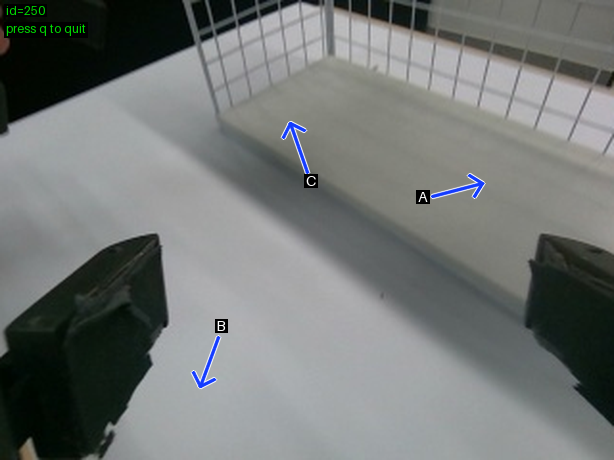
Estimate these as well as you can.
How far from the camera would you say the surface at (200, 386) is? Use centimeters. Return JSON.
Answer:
{"result_cm": 23.2}
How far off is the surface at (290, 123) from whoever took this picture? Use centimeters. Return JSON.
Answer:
{"result_cm": 36.8}
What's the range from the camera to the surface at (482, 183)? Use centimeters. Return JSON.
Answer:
{"result_cm": 29.1}
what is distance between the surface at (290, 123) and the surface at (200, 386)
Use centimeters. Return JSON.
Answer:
{"result_cm": 23.1}
